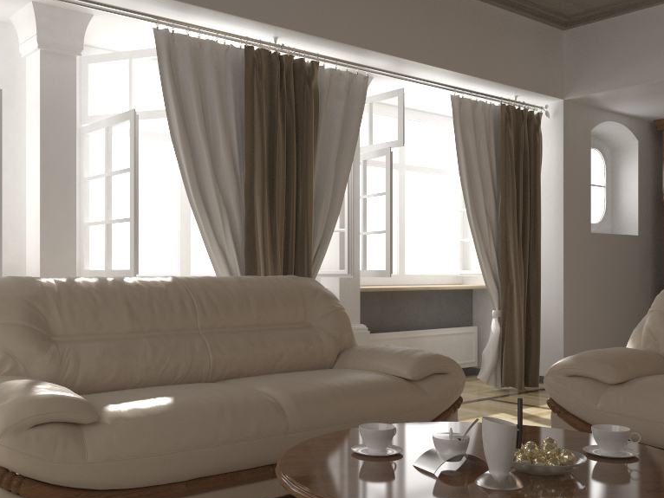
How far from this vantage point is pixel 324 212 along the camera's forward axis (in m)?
4.78

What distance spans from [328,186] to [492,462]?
3.08 meters

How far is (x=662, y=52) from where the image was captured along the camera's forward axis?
572cm

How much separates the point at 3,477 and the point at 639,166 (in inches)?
250

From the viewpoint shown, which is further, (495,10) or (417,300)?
(417,300)

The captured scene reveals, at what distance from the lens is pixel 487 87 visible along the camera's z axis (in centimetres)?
585

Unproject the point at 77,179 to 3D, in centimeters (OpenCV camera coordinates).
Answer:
(-154, -42, 459)

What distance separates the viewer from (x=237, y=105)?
4.38 metres

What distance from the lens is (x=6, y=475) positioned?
7.03 feet

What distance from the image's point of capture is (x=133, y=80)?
453 centimetres

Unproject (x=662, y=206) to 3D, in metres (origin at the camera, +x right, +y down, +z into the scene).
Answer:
(3.10, -0.40, 7.40)

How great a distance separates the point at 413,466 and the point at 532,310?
14.0 ft

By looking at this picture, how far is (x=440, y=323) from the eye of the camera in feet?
21.7

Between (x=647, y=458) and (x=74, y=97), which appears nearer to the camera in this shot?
(x=647, y=458)

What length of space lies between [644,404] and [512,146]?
3.16m

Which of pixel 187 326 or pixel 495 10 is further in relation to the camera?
pixel 495 10

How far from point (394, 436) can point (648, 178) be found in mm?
5628

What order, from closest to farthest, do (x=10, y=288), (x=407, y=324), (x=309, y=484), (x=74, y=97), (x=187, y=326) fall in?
(x=309, y=484) < (x=10, y=288) < (x=187, y=326) < (x=74, y=97) < (x=407, y=324)

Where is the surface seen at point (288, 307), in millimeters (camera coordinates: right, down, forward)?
(-208, 279, 3629)

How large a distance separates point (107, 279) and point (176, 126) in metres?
1.21

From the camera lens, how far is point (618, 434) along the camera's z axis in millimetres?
2182

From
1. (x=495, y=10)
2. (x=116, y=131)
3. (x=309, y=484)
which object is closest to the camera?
(x=309, y=484)

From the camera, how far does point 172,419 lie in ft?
8.24
